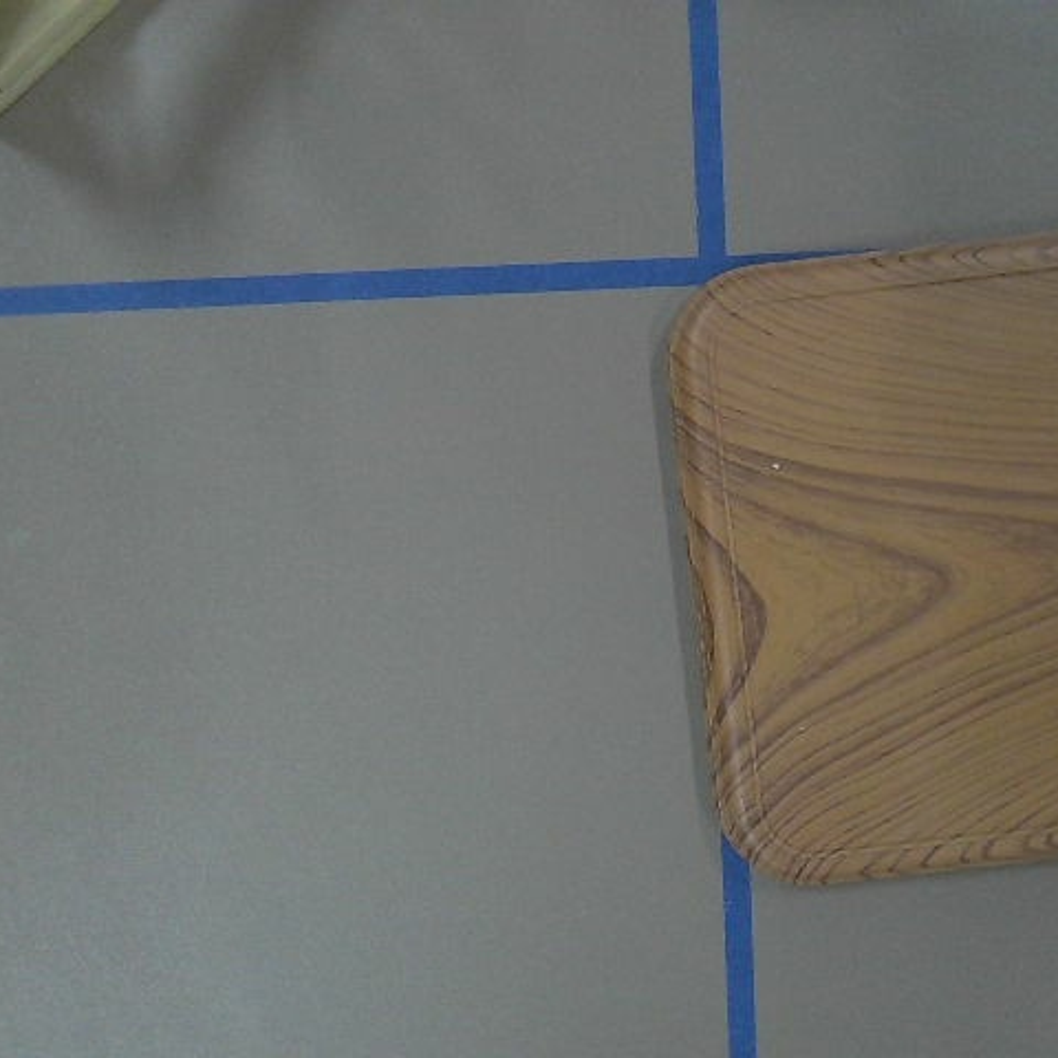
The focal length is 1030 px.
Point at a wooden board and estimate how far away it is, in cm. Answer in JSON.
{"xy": [986, 472], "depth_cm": 35.2}
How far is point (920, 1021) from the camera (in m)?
0.367
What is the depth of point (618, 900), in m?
0.367
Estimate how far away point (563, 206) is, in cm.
36.2
